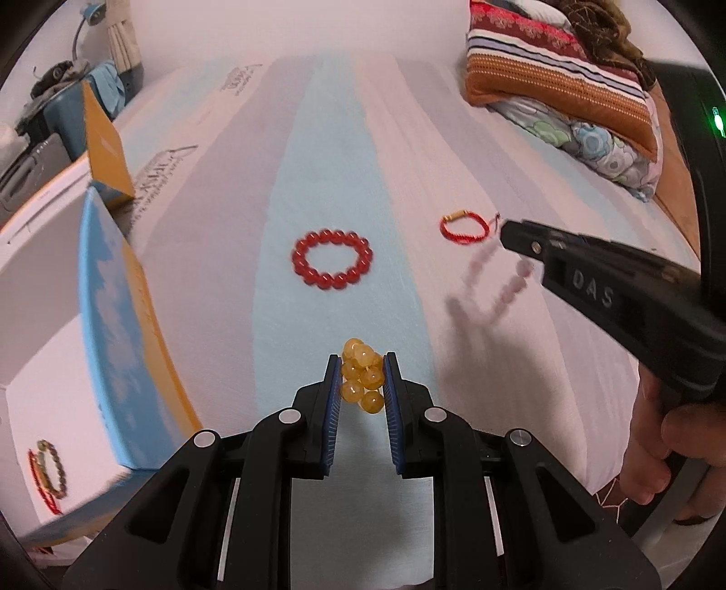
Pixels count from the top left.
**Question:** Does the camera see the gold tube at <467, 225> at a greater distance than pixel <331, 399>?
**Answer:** yes

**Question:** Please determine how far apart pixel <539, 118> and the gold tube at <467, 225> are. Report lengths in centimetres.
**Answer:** 66.7 centimetres

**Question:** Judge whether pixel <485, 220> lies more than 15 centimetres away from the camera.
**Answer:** yes

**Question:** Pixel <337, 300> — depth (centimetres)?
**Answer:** 24.1 centimetres

